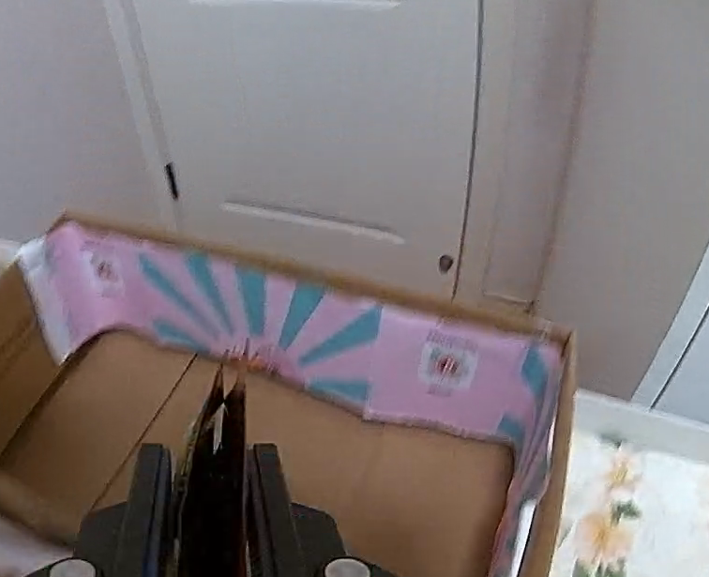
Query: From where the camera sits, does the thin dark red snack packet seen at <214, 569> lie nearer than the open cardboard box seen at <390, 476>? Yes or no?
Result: Yes.
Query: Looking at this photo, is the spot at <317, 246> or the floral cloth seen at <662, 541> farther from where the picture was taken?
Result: I think the spot at <317, 246>.
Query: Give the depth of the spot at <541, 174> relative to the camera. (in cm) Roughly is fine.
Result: Around 112 centimetres.
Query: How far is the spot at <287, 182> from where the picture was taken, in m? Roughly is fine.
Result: It's roughly 1.34 metres from the lens.
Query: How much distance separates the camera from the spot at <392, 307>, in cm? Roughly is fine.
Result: The spot at <392, 307> sits about 29 centimetres away.
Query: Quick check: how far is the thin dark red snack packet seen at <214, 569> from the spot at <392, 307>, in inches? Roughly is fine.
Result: Close to 8 inches.
